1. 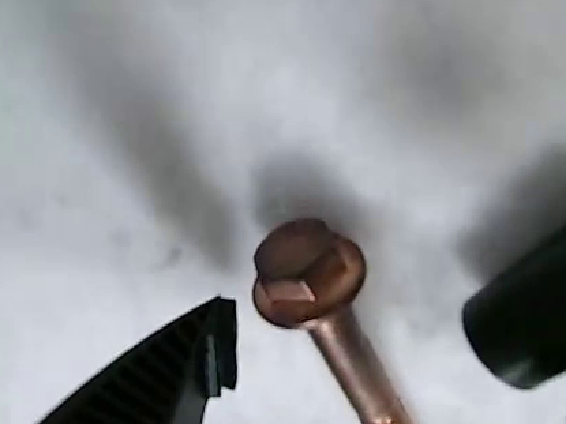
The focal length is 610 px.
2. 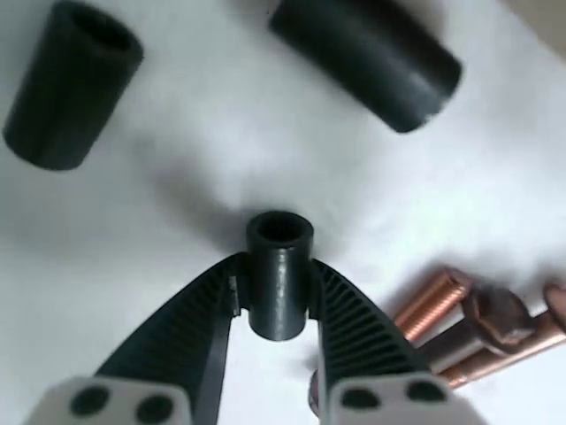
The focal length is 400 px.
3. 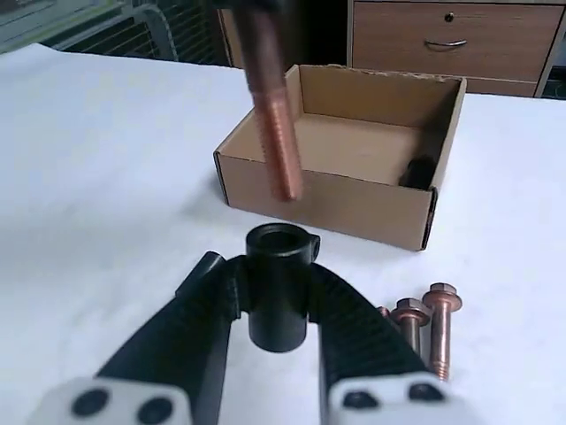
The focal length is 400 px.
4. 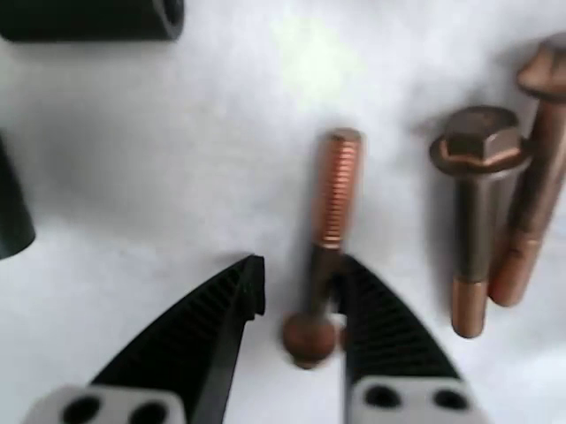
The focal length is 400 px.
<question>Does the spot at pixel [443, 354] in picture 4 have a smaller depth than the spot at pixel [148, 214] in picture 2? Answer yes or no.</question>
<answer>Yes</answer>
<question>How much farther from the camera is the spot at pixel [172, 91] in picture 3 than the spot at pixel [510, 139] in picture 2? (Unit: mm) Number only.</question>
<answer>393</answer>
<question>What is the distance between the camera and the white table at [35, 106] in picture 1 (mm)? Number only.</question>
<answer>112</answer>
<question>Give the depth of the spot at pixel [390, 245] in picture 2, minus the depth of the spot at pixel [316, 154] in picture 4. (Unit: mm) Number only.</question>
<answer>24</answer>
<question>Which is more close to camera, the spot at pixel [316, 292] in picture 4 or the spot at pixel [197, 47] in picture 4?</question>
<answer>spot at pixel [197, 47] in picture 4</answer>
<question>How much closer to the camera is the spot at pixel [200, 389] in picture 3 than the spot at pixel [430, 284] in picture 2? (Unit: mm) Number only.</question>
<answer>50</answer>
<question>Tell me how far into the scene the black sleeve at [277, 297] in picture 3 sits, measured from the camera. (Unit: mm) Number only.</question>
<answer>123</answer>
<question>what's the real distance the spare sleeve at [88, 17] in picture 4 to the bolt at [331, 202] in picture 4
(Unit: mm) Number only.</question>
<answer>67</answer>
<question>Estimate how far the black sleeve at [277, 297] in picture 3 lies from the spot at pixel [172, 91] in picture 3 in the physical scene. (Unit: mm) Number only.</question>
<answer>434</answer>
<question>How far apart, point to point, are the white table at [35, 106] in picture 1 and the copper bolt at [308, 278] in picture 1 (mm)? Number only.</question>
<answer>59</answer>
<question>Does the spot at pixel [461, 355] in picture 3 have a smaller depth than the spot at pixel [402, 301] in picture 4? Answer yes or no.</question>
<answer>No</answer>
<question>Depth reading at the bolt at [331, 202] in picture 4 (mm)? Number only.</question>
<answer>105</answer>
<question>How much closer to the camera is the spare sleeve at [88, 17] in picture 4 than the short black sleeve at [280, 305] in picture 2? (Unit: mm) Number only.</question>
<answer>44</answer>
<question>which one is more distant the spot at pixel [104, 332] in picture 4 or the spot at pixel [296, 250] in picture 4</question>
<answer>spot at pixel [104, 332] in picture 4</answer>
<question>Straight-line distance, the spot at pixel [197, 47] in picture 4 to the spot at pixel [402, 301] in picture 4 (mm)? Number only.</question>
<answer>81</answer>
